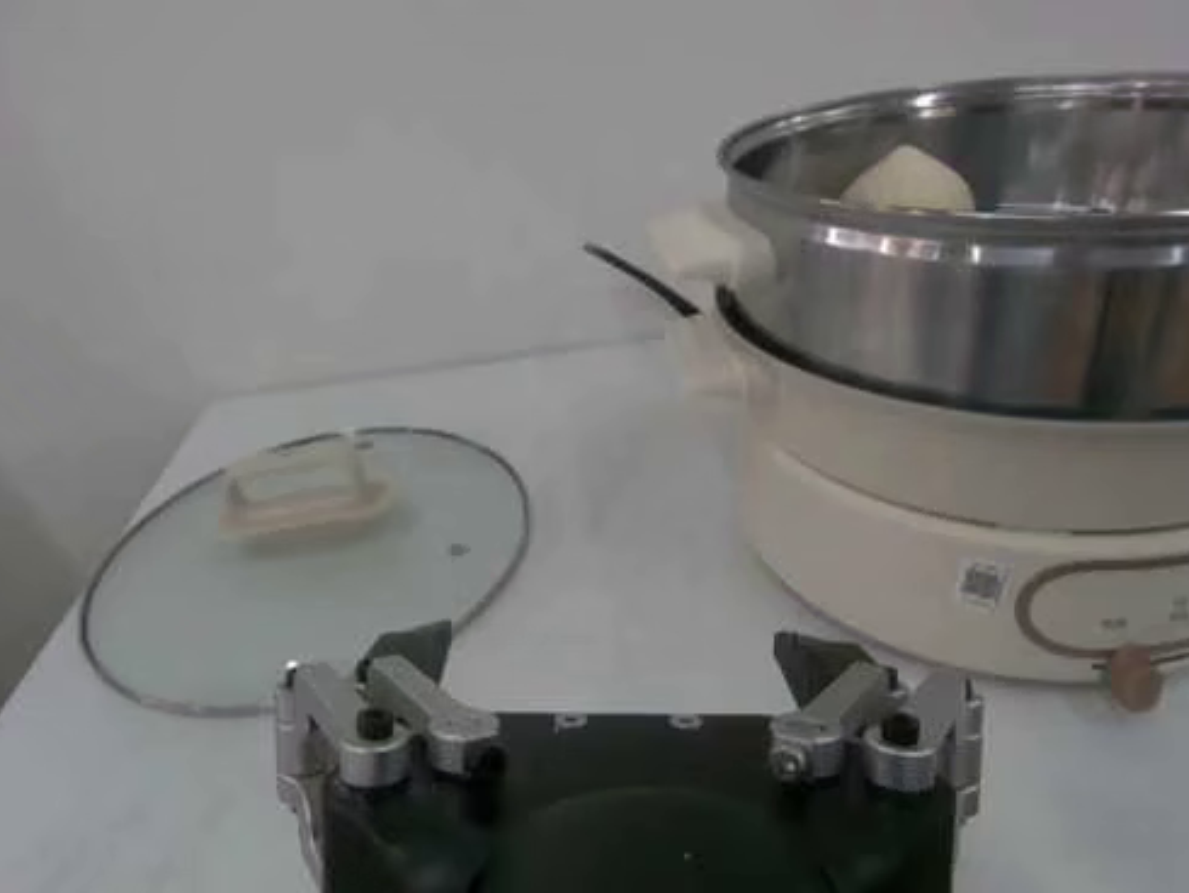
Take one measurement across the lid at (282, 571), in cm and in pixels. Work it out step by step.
Actual span ≈ 27.7 cm
Edges: (88, 659), (513, 468)
Span in the image = sqrt((513 - 88)^2 + (659 - 468)^2) = 466 px
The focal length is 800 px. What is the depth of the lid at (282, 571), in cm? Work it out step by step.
Distance from the camera = focal length * actual span / span in the image = 800 * 27.7 / 466 = 47.6 cm
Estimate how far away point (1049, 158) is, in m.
0.465
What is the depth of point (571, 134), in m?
0.633
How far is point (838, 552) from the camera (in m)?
0.377
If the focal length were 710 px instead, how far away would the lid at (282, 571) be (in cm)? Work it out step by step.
Distance from the camera = focal length * actual span / span in the image = 710 * 27.7 / 466 = 42.2 cm
